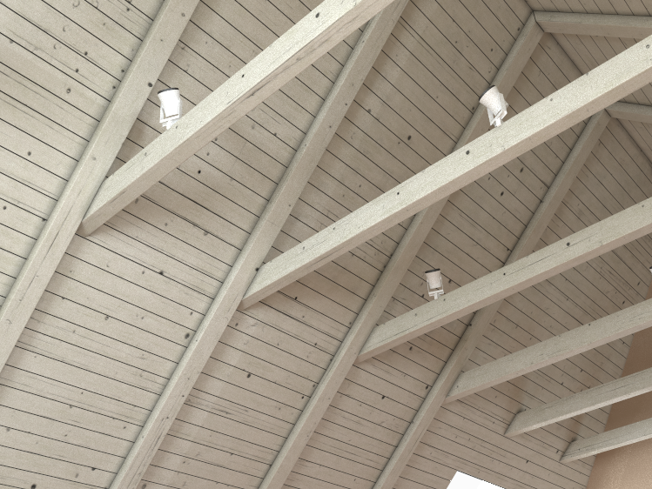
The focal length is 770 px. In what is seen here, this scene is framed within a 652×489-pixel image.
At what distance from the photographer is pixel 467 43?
9.27 ft

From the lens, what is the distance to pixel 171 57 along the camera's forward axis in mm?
2232

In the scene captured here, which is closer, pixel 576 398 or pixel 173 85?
pixel 173 85

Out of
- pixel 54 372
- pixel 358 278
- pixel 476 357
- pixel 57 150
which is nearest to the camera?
pixel 57 150

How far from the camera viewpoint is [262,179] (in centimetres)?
250

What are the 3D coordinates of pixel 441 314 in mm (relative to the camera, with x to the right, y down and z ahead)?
(414, 250, 2723)

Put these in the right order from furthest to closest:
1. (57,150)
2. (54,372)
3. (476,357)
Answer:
(476,357), (54,372), (57,150)

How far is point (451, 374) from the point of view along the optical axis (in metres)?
3.26

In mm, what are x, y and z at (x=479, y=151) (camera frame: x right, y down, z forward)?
(408, -243, 2088)

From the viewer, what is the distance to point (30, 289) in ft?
7.00

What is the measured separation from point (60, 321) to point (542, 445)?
8.82ft

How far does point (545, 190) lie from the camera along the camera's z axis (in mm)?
3307

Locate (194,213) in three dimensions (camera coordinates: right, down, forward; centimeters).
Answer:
(-41, -9, 240)

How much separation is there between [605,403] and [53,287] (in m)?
2.48

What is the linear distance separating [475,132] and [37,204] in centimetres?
159

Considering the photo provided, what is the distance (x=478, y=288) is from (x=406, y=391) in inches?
29.0

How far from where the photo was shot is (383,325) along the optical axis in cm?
289

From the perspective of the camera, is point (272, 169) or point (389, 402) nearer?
point (272, 169)

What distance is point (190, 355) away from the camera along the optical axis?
8.17 feet

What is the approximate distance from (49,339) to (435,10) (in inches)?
65.1

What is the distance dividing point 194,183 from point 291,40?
2.39ft

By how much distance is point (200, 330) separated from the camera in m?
2.51
